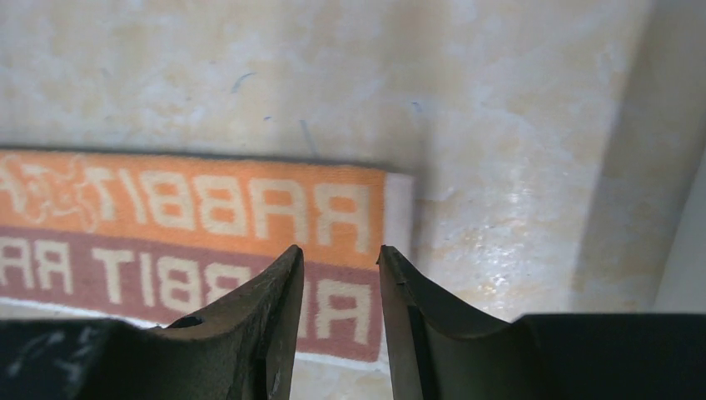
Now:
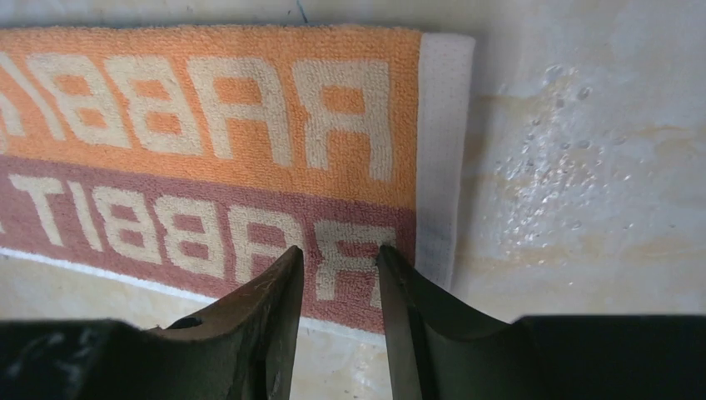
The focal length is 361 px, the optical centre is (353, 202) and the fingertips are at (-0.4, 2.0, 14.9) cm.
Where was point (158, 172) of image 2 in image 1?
[212, 246]
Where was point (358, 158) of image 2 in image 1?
[349, 239]
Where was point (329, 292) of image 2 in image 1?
[325, 332]
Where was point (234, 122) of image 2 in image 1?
[272, 216]
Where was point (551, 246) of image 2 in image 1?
[464, 290]
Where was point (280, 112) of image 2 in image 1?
[303, 210]
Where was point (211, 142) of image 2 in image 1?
[254, 228]
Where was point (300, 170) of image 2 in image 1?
[312, 246]
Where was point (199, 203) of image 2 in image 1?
[238, 268]
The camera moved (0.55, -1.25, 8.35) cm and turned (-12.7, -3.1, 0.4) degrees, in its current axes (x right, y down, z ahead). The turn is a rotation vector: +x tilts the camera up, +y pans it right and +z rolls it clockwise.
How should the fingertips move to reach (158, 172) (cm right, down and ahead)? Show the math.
Same point in image 1: (212, 246)
Lens distortion: small
Corrected for the turn = (212, 246) rotated by (12.7, 3.1, -0.4) degrees = (234, 166)
Parallax in x = 234 - 158 = 76 px
Pixels from centre = 234 - 353 = -119 px
Depth = (focal length × move right - pixels from centre × move ahead) / parallax = (361 × 0.55 - (-119) × 8.35) / 76 = (198.55 - (-993.65)) / 76 = 1192.2 / 76 = 15.7 cm
Right of the camera = (x - centre x) × depth / focal length = (158 - 353) × 15.7 / 361 = -8.5 cm
Down from the camera = (y - centre y) × depth / focal length = (172 - 202) × 15.7 / 361 = -1.3 cm
Offset = (right, down, depth) - fingertips = (-8.5, -1.3, 15.7) - (-0.4, 2.0, 14.9) = (-8.1, -3.3, 0.8) cm
Would closing now pinch that exact spot? no
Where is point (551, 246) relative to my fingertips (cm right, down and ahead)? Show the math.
Same point in image 1: (464, 290)
Lens distortion: small
Corrected for the turn = (464, 290) rotated by (12.7, 3.1, -0.4) degrees = (483, 208)
Parallax in x = 483 - 551 = -68 px
Pixels from centre = 483 - 353 = 130 px
Depth = (focal length × move right - pixels from centre × move ahead) / parallax = (361 × 0.55 - 130 × 8.35) / (-68) = (198.55 - 1085.5) / (-68) = -886.95 / (-68) = 13.0 cm
Right of the camera = (x - centre x) × depth / focal length = (551 - 353) × 13.0 / 361 = 7.1 cm
Down from the camera = (y - centre y) × depth / focal length = (246 - 202) × 13.0 / 361 = 1.6 cm
Offset = (right, down, depth) - fingertips = (7.1, 1.6, 13.0) - (-0.4, 2.0, 14.9) = (7.5, -0.4, -1.9) cm
Would closing now pinch that exact spot? no
